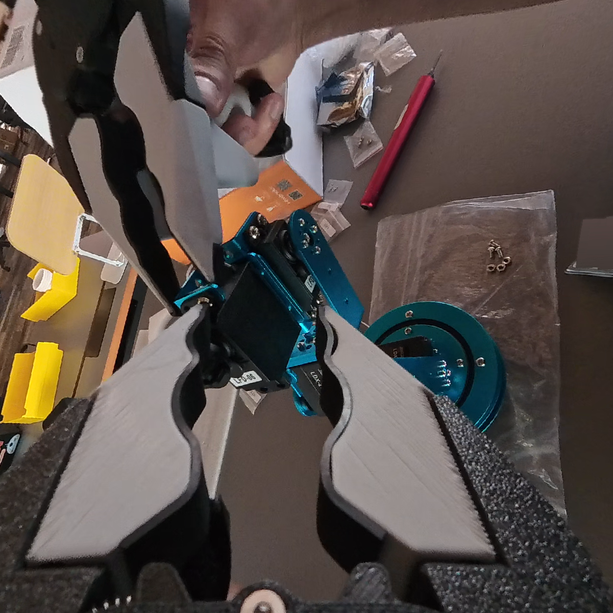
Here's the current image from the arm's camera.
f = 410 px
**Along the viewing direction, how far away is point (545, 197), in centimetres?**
41.0 centimetres

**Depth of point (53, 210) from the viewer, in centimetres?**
128.3 centimetres

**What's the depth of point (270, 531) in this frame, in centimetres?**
44.0 centimetres

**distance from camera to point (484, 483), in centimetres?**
7.4 centimetres

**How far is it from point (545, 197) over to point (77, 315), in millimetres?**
1592 millimetres

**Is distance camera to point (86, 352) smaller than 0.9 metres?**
no

